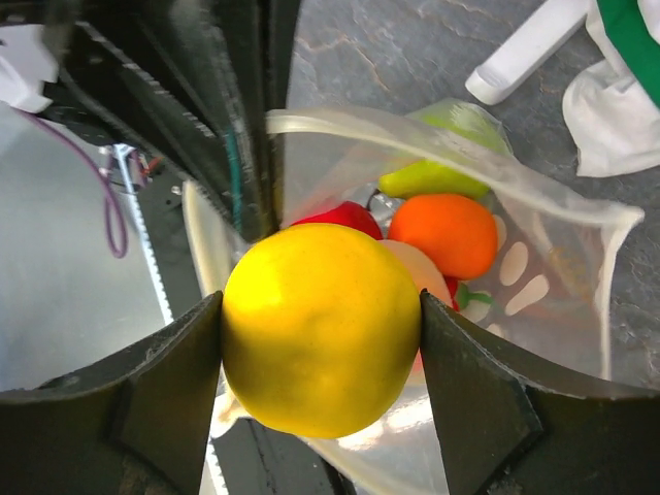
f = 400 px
Q1. how far r the fingers from the food at (322, 311)
A rough figure will do. Reply in plain English.
A1. 3 centimeters away.

